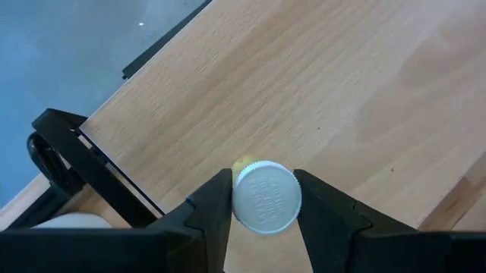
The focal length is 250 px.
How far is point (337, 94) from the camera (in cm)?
15.8
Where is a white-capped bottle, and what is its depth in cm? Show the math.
Position in the image: (265, 198)
Opposite edges: (266, 160), (267, 235)
Apparent span = sqrt((267 - 266)^2 + (235 - 160)^2) = 75 px
Real span ≈ 2.7 cm
Distance = focal length * real span / apparent span = 250 * 2.7 / 75 = 9.0 cm
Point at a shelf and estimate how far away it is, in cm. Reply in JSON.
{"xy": [319, 98], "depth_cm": 15.7}
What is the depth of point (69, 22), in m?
1.004
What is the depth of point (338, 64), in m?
0.159
